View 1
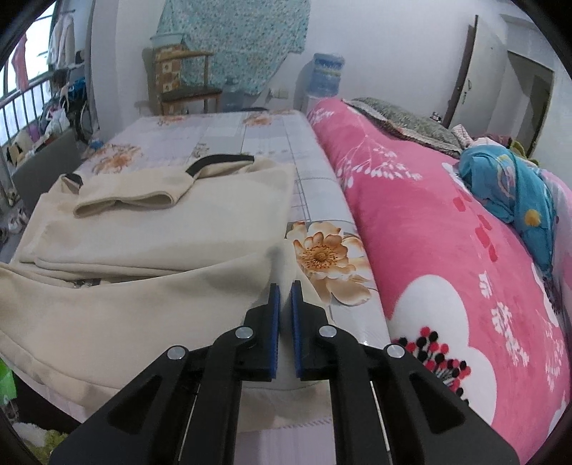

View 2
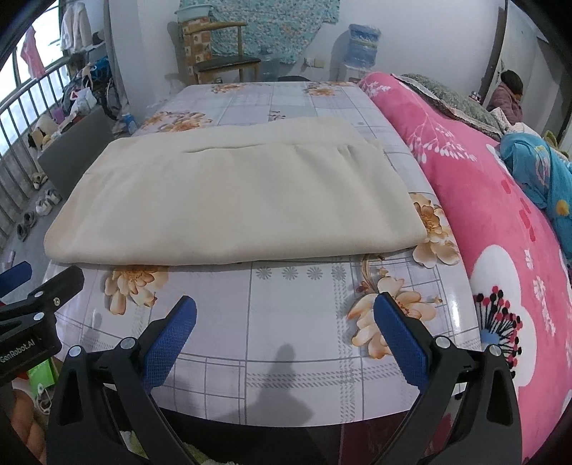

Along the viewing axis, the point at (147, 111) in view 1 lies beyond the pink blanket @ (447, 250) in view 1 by 1.26 meters.
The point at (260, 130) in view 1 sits 0.49 meters from the camera.
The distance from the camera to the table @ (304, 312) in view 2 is 0.19 meters.
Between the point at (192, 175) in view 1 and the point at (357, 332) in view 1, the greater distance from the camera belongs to the point at (192, 175) in view 1.
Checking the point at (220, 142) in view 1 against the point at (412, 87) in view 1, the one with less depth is the point at (220, 142) in view 1.
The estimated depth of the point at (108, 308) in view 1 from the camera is 0.13 meters.
